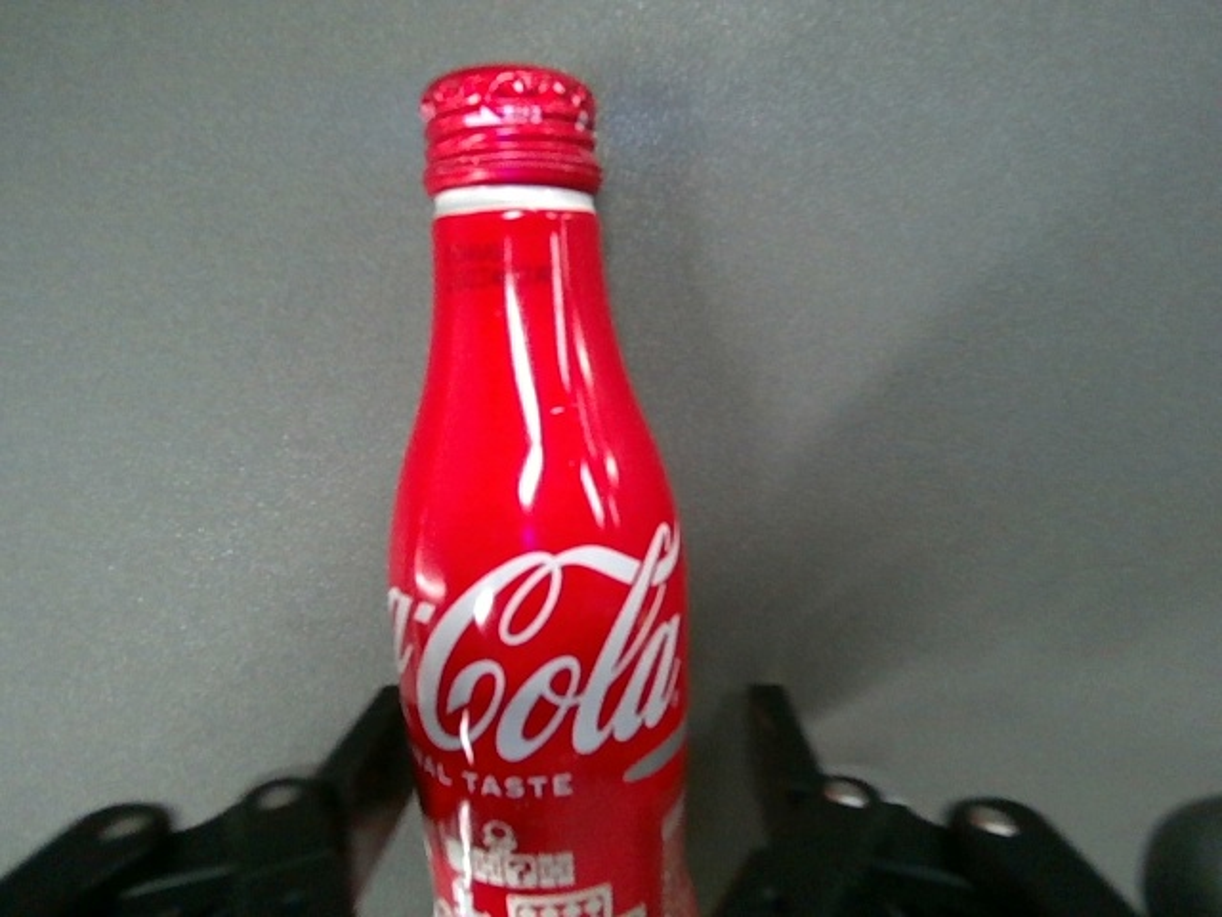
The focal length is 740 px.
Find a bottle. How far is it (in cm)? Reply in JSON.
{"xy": [541, 587], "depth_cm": 10.5}
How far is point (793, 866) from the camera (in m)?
0.08
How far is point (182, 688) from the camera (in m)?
0.17
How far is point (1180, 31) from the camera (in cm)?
13.5
